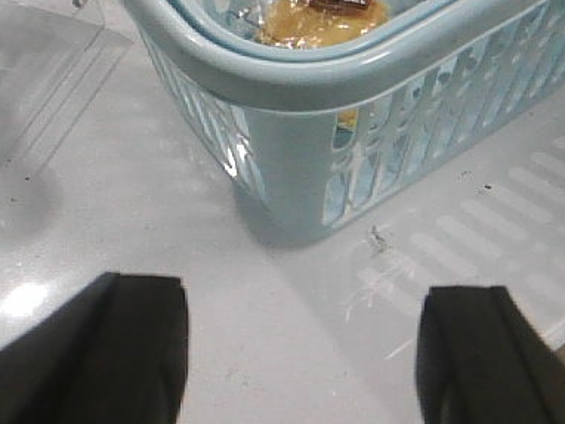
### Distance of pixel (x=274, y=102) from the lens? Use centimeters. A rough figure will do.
Somewhere near 25 centimeters.

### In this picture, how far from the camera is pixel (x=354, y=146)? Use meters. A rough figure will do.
Somewhere near 0.33 meters.

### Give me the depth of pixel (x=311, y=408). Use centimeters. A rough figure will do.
About 37 centimeters from the camera.

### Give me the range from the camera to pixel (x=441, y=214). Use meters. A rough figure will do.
It's 0.42 meters away.

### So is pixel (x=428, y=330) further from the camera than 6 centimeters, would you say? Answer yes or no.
yes

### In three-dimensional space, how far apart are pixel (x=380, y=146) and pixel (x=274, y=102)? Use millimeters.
Approximately 115 millimeters.

